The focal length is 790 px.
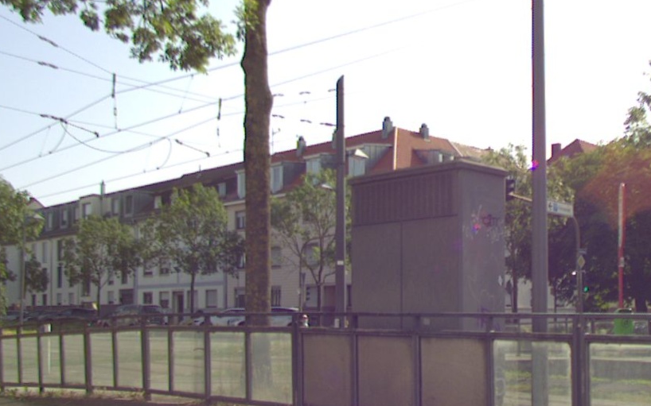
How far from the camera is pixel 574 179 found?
4175 cm

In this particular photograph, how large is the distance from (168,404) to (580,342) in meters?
4.93

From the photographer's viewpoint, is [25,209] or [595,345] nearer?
[595,345]

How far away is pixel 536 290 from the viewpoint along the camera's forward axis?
5.32m

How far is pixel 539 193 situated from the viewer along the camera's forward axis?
539 centimetres

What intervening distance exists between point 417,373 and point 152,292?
69.4 meters

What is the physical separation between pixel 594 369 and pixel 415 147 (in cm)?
5405

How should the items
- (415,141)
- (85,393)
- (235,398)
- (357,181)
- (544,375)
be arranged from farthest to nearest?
(415,141), (85,393), (235,398), (357,181), (544,375)

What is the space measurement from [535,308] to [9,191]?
1745 inches

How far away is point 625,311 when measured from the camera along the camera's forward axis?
15.3 feet

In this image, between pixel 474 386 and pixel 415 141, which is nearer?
pixel 474 386

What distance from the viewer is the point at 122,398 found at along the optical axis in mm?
9180

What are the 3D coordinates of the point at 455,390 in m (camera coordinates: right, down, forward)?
(0.95, 1.32, 5.60)

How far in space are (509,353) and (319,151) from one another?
5863 centimetres

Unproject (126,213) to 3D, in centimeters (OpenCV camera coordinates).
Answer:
(-1889, 113, 7912)

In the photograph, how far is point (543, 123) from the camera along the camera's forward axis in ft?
17.6

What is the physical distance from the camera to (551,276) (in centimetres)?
533

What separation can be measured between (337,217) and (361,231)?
3857 centimetres

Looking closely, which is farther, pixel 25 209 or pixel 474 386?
pixel 25 209

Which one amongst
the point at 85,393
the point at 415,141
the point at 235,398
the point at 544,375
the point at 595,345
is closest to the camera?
the point at 595,345

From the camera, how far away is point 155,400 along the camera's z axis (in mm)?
8865

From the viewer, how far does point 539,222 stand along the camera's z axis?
5.34 meters

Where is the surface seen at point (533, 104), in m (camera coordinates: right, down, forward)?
(1.44, -0.66, 5.44)
